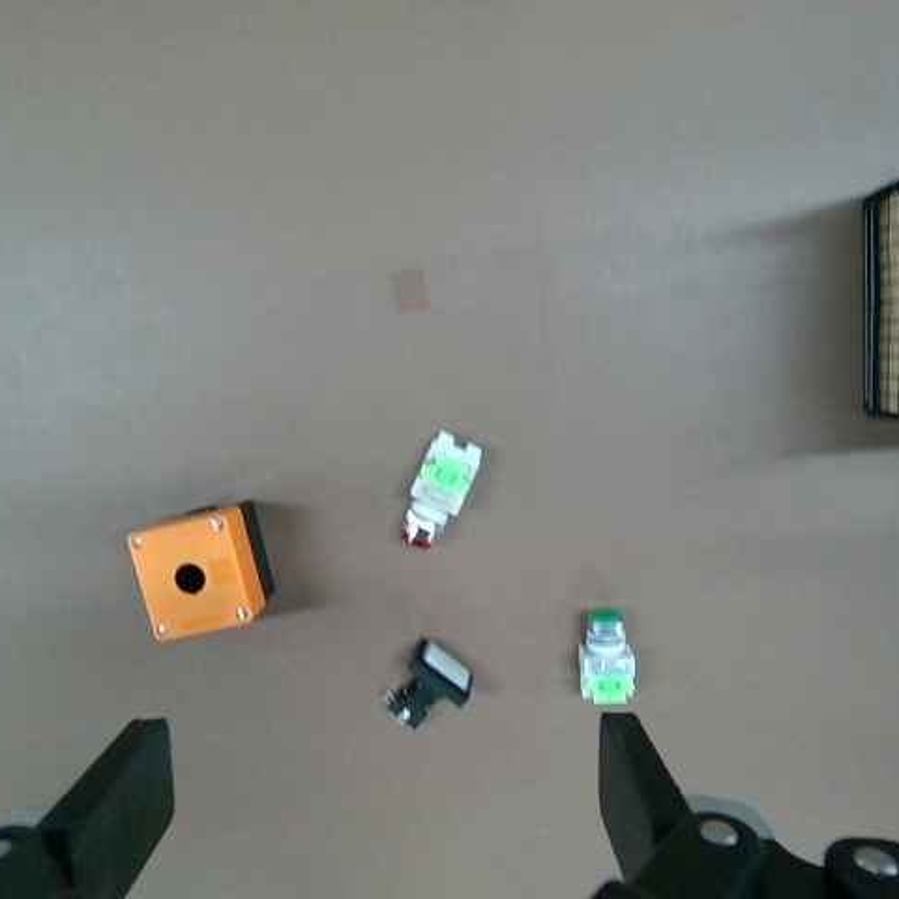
(1) Test: the orange box at (203,572) width greater than 4.2 cm?
A) No B) Yes
Solution: B
(2) How far does the camera sit from the orange box at (203,572)?
A) 110.3 cm B) 50.2 cm
Solution: B
